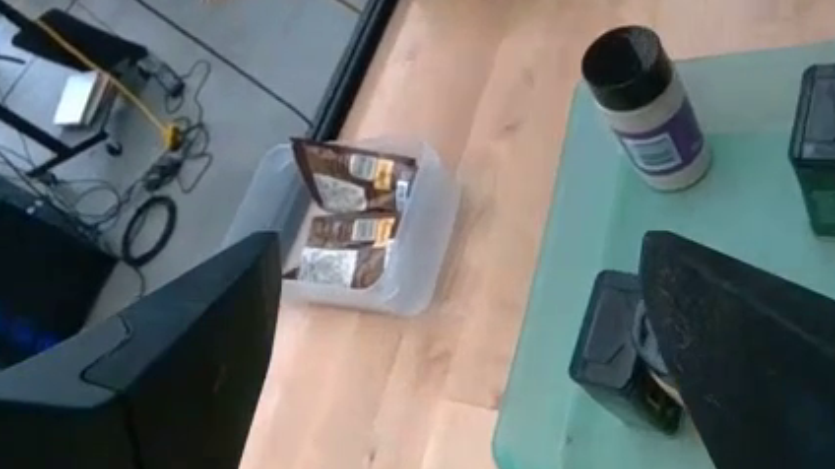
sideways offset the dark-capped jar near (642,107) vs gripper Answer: Right: 12.3 centimeters
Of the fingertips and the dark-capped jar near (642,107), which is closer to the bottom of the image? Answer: The fingertips
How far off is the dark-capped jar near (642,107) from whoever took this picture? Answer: 34.8 centimeters
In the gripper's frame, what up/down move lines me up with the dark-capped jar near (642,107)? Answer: Down: 3.9 centimeters
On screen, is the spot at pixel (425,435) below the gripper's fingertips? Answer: Yes
